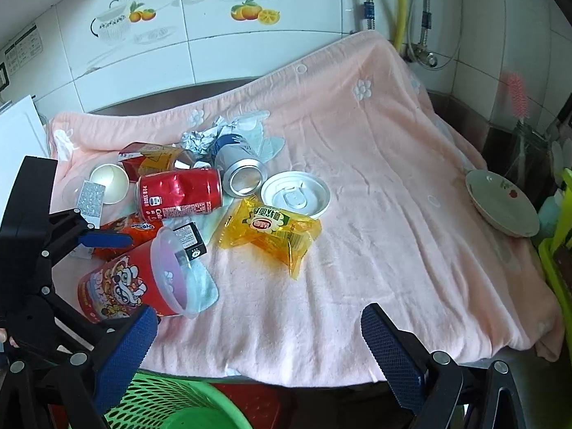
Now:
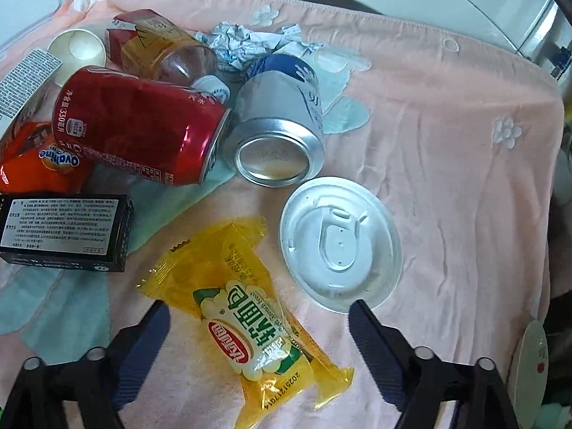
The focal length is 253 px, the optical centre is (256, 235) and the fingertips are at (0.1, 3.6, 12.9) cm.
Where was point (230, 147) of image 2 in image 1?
[226, 184]
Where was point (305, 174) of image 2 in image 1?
[262, 179]
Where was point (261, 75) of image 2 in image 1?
[220, 150]
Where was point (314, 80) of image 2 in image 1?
[244, 140]
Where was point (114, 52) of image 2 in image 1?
[131, 173]
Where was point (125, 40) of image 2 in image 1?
[138, 162]
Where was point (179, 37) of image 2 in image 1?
[171, 150]
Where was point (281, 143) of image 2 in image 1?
[245, 171]
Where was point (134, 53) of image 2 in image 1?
[150, 166]
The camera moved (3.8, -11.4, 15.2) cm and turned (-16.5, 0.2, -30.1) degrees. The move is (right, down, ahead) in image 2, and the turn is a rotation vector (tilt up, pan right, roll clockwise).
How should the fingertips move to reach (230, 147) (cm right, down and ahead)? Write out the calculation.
In image 1: (226, 184)
Lens distortion: small
Corrected for the turn = (226, 184) rotated by (16.5, -0.2, 30.1) degrees = (275, 95)
Parallax in y = 95 - 147 = -52 px
Pixels from centre = 95 - 235 = -140 px
Depth = (focal length × move down - pixels from centre × move ahead) / parallax = (253 × (-11.4) - (-140) × 15.2) / (-52) = (-2884.2 - (-2128)) / (-52) = -756.2 / (-52) = 14.5 cm
Right of the camera ≈ -1.6 cm
Down from the camera ≈ -5.3 cm
Offset = (right, down, depth) - fingertips = (-1.6, -5.3, 14.5) - (0.1, 3.6, 12.9) = (-1.7, -8.9, 1.6) cm
Between the fingers? no
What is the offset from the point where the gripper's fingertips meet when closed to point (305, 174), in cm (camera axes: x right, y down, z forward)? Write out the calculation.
In image 1: (262, 179)
Lens distortion: small
Corrected for the turn = (262, 179) rotated by (16.5, -0.2, 30.1) degrees = (312, 111)
Parallax in y = 111 - 174 = -63 px
Pixels from centre = 111 - 235 = -124 px
Depth = (focal length × move down - pixels from centre × move ahead) / parallax = (253 × (-11.4) - (-124) × 15.2) / (-63) = (-2884.2 - (-1884.8)) / (-63) = -999.4 / (-63) = 15.9 cm
Right of the camera ≈ 3.2 cm
Down from the camera ≈ -4.0 cm
Offset = (right, down, depth) - fingertips = (3.2, -4.0, 15.9) - (0.1, 3.6, 12.9) = (3.1, -7.6, 3.0) cm
Between the fingers? no
